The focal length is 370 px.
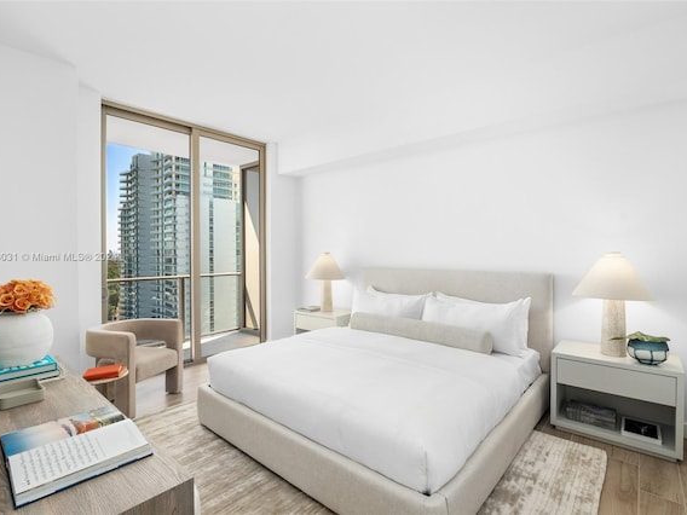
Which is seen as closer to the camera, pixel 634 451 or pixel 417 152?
pixel 634 451

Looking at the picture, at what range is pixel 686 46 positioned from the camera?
7.20 ft

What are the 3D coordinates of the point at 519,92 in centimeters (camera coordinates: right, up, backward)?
(135, 127, -282)

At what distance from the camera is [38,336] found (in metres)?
1.69

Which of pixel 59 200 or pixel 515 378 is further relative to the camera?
pixel 59 200

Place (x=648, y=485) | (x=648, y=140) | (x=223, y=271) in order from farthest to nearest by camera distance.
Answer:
(x=223, y=271)
(x=648, y=140)
(x=648, y=485)

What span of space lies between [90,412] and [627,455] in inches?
115

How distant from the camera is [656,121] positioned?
2.56 metres

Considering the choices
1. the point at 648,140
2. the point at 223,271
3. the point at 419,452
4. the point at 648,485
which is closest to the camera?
the point at 419,452

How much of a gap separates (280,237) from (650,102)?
3.86 m

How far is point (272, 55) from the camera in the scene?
2714 millimetres

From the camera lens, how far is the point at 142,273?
13.0 feet

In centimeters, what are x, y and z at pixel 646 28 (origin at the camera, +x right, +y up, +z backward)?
(192, 145, -232)

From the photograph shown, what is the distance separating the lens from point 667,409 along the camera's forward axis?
2.54 metres

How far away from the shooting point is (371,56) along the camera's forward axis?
2.71 metres

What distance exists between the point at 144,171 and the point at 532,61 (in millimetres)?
3764

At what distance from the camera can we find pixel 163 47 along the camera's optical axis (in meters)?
2.61

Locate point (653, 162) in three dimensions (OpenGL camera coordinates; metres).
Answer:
(2.18, 0.67, -2.57)

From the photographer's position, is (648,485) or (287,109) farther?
(287,109)

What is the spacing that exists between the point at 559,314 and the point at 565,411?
2.39 ft

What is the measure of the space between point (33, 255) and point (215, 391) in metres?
1.70

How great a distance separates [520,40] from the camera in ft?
8.14

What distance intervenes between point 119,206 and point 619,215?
4.36 metres
